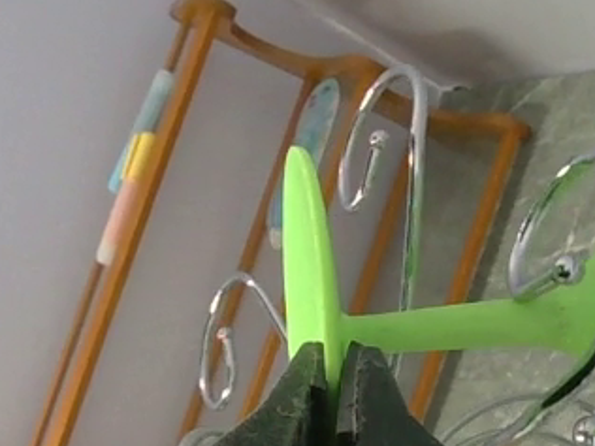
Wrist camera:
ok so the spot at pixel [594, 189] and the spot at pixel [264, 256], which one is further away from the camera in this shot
The spot at pixel [264, 256]
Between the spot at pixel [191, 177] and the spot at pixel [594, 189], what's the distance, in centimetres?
Approx. 38.9 centimeters
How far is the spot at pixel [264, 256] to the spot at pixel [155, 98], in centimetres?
Approx. 18.8 centimeters
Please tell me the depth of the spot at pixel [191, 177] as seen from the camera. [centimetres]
Approx. 82.2 centimeters
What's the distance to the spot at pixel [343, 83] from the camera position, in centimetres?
Approx. 74.5 centimeters
